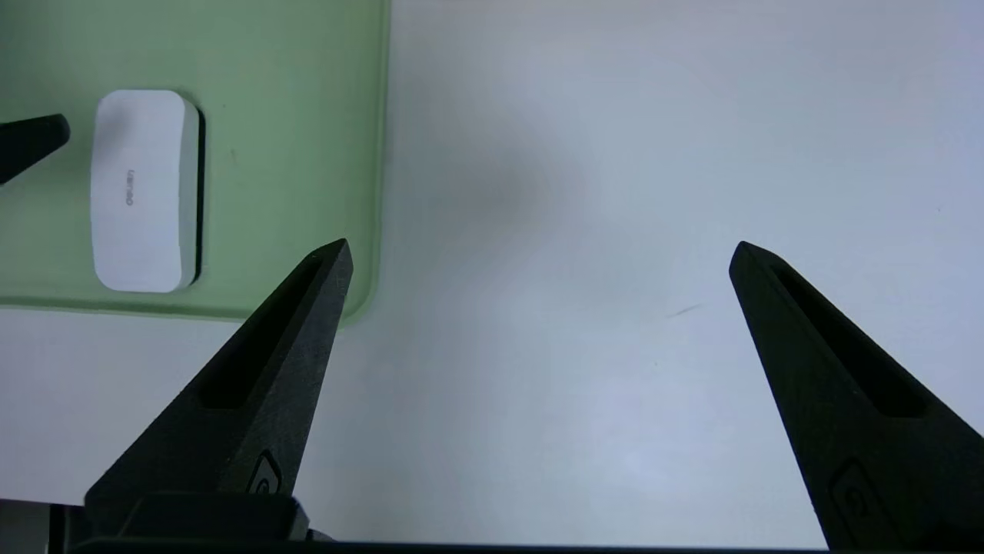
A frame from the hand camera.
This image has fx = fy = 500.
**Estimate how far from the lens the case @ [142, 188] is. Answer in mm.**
Around 310 mm.

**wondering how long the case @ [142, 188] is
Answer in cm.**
That's around 12.9 cm.

